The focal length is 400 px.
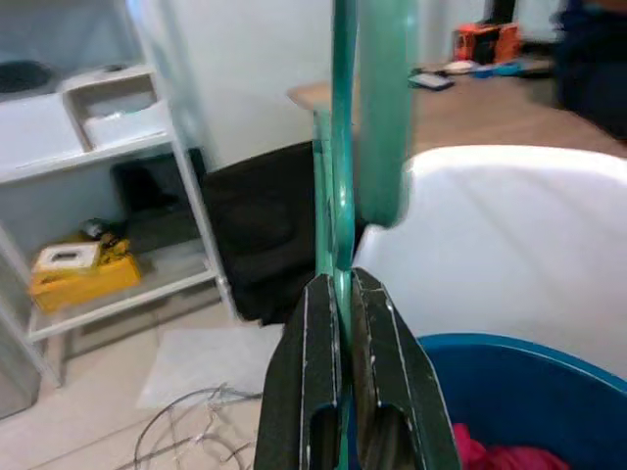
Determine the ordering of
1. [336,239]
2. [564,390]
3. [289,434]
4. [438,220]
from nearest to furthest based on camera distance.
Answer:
[289,434] < [336,239] < [564,390] < [438,220]

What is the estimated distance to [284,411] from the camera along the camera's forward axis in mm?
64

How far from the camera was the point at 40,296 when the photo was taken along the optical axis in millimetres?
999

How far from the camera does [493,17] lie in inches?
36.37

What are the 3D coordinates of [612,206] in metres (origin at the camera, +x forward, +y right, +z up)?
(0.376, 0.272, 0.022)

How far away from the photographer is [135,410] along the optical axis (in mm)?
999

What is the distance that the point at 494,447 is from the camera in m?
0.38

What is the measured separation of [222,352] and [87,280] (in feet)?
1.34

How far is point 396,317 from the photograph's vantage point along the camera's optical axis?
0.265ft

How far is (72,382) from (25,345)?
175 millimetres

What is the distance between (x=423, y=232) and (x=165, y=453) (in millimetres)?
851

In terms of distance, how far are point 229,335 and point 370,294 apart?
116.4 centimetres

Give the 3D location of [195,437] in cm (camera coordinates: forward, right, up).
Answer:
(93.5, -30.8, -49.5)

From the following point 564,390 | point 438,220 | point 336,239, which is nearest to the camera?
point 336,239

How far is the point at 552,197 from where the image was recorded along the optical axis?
15.79 inches

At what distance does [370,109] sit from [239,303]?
1126mm

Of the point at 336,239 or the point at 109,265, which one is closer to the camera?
the point at 336,239

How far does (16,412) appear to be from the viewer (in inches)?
39.83

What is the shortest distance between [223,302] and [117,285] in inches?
12.92

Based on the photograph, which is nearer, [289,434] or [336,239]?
[289,434]

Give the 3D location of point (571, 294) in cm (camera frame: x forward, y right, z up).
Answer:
(40.7, 25.3, -6.6)

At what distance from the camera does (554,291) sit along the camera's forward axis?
1.360 ft

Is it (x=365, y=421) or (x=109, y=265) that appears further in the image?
(x=109, y=265)
